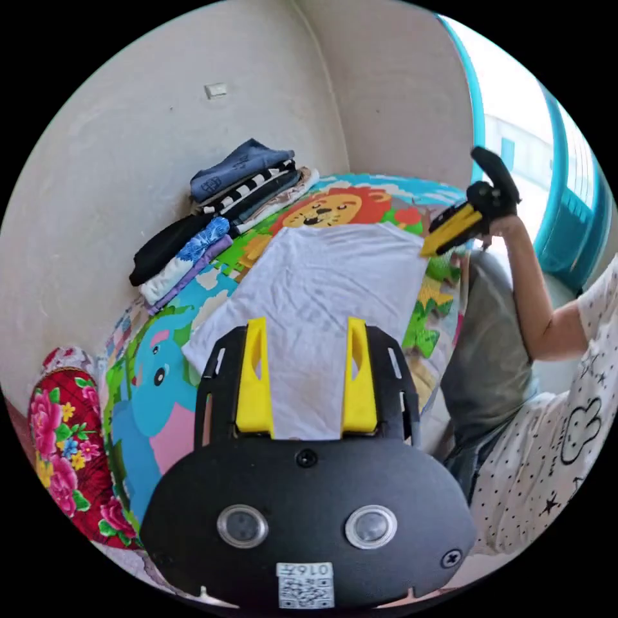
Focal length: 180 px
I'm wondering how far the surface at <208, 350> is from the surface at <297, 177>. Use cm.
77.5 cm.
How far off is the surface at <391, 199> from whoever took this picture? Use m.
0.494 m.
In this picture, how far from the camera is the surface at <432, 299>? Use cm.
27.2 cm.
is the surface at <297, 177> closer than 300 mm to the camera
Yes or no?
No.
